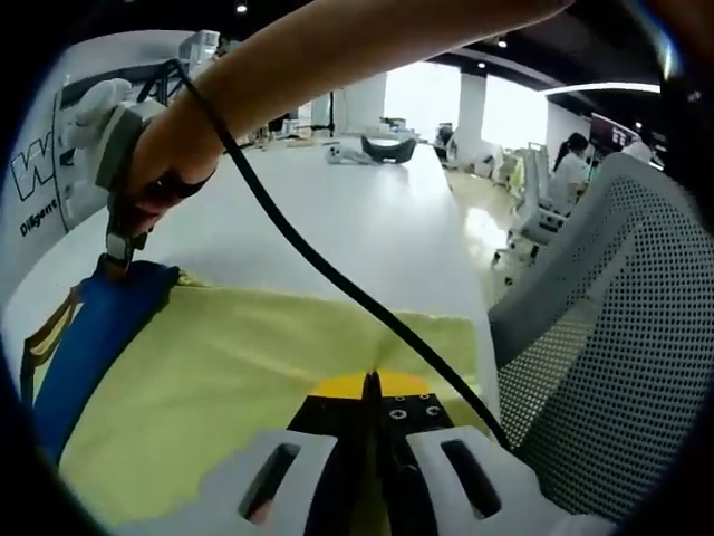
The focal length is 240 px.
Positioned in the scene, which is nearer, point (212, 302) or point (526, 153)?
point (212, 302)

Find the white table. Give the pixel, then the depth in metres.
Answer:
(357,213), 0.307 metres

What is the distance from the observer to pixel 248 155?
88.9cm

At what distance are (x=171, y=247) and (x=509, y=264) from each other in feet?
7.233

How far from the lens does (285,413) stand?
0.314 ft

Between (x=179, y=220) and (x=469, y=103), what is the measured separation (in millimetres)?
5865

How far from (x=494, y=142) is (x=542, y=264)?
577.2 centimetres

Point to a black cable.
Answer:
(325, 269)

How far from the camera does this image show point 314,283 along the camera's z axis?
18.6 centimetres

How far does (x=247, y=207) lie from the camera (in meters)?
0.326

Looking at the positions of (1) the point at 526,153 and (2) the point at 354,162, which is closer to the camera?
(2) the point at 354,162

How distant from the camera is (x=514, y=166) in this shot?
3.769m

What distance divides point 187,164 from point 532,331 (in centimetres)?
26.6

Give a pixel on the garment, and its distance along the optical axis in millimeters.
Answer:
(247, 370), 115 millimeters

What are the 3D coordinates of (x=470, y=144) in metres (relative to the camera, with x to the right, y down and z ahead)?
(2.454, -2.797, 4.482)

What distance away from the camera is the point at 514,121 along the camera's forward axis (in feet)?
12.497

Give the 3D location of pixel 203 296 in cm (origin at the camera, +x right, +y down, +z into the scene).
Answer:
(-12.5, 2.3, 15.5)

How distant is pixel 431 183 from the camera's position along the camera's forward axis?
1.590ft

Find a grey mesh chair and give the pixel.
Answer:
[625, 324]

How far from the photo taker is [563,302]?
4.67 inches

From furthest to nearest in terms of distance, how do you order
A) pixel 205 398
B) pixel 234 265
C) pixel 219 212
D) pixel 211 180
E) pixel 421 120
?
1. pixel 421 120
2. pixel 211 180
3. pixel 219 212
4. pixel 234 265
5. pixel 205 398
